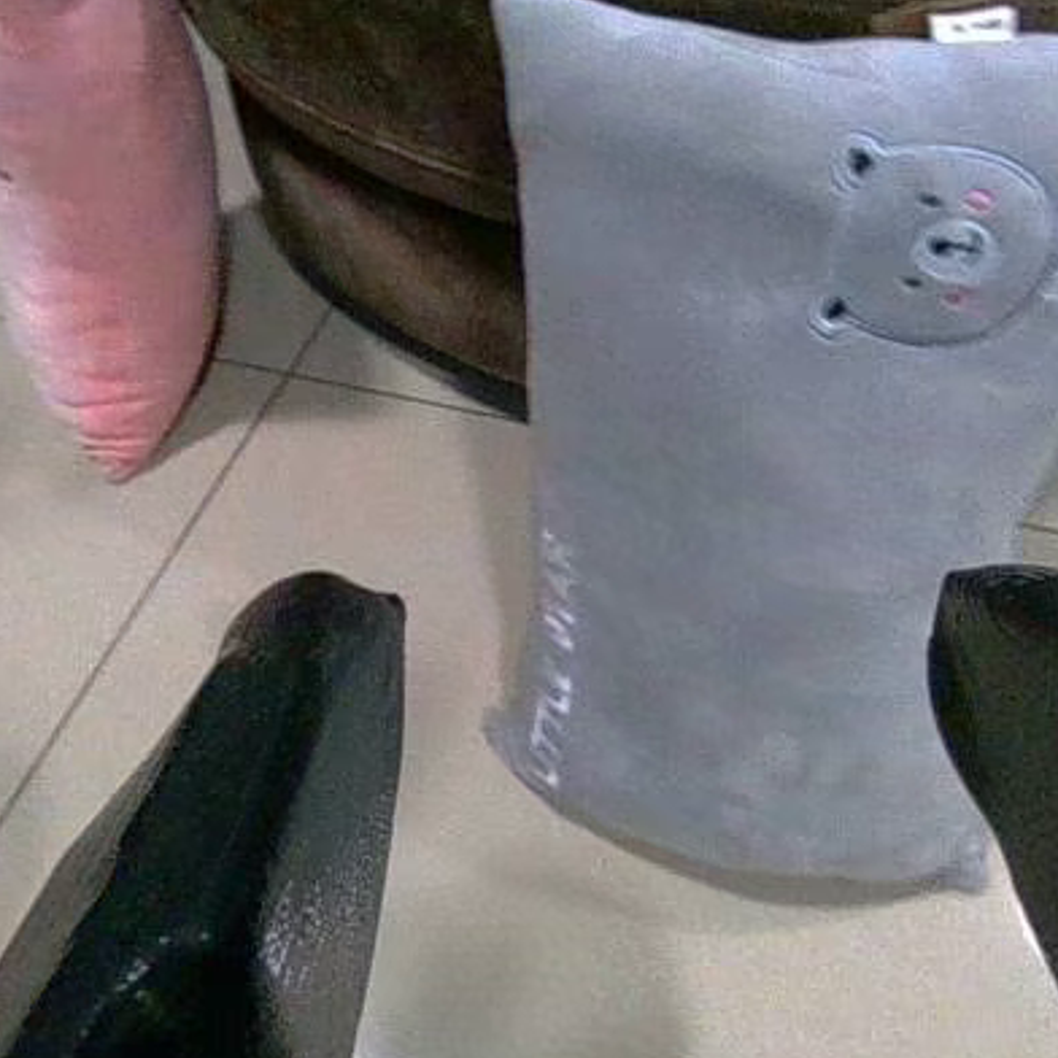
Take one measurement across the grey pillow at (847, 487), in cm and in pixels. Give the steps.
True span ≈ 36.8 cm
Edge pixels: (823, 875), (876, 43)
Span in the image = √((876 − 823)² + (875 − 43)²) = 834 px
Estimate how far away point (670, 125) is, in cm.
40.9
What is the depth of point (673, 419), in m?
0.445
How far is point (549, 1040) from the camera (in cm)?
54.2
